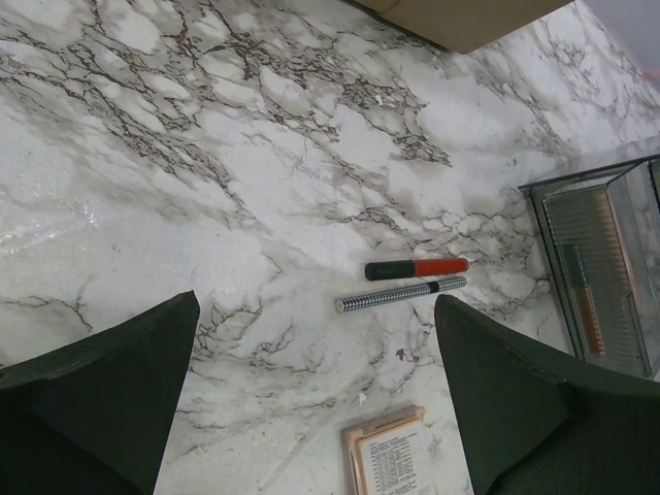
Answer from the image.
[request] Of the red-black pencil located at <417, 269> and the surface at <173, 471>, is the latter farther from the camera? Write 1 for yes and 0 for no.
[reply] 0
[request] The striped pencil located at <400, 294> vs the desk located at <155, 124>, which is nearer the lens?
[reply] The desk
[request] What's the range from the camera to the surface at <180, 424>?
[reply] About 21 cm
